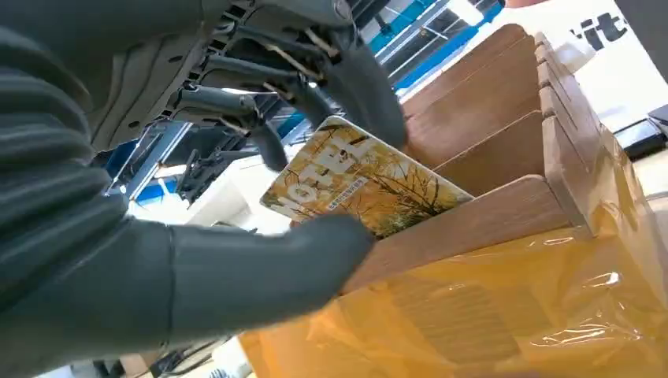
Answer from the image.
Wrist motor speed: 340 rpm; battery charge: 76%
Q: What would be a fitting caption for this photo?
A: A dark robotic hand holds a printed card at a brown holder with dividers.
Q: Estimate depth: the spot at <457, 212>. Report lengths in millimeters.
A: 109
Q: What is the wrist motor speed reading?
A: 340 rpm
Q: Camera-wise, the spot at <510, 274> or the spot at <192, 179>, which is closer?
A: spot at <510, 274>
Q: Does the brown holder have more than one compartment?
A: Yes, it is split into several compartments by dividers.
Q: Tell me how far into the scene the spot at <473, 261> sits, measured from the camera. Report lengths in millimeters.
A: 111
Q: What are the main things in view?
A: Robot hand, printed card, brown divided holder, shiny orange-yellow wrapping
